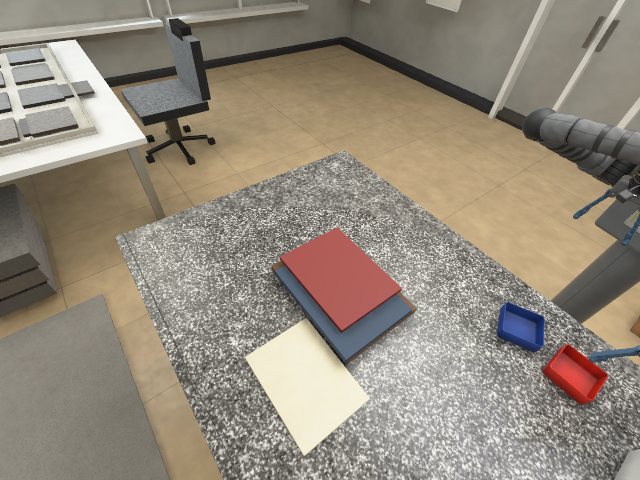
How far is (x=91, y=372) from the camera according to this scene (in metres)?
1.710

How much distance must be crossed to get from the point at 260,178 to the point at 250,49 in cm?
313.0

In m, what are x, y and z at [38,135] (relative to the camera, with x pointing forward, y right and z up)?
(1.892, -1.664, 0.618)

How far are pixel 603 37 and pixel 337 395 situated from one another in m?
3.978

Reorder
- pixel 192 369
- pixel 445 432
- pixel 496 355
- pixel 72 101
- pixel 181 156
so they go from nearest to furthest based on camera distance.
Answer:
pixel 445 432, pixel 192 369, pixel 496 355, pixel 72 101, pixel 181 156

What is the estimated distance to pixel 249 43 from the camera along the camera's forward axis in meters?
4.866

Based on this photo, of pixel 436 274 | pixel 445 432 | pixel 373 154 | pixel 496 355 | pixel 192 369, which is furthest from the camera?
pixel 373 154

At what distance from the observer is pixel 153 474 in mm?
1434

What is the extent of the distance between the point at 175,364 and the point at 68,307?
5.131 feet

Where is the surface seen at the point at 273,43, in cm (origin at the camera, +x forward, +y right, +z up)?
(509.1, -73.9, 312.5)

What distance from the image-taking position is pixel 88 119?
2.007m

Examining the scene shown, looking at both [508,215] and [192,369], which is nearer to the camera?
[192,369]

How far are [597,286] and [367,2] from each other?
5111mm

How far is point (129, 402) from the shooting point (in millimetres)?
1624

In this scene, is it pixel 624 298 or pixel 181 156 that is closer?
pixel 624 298

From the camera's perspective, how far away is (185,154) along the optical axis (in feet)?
9.978

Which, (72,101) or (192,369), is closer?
(192,369)

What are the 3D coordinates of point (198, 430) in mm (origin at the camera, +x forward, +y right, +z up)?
(1572, -596, -935)

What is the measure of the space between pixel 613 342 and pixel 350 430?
84.75 inches

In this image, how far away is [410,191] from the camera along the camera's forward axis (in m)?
2.948

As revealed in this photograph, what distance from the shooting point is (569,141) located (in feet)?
3.094

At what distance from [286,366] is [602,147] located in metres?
1.069

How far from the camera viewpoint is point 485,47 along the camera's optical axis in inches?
162.82
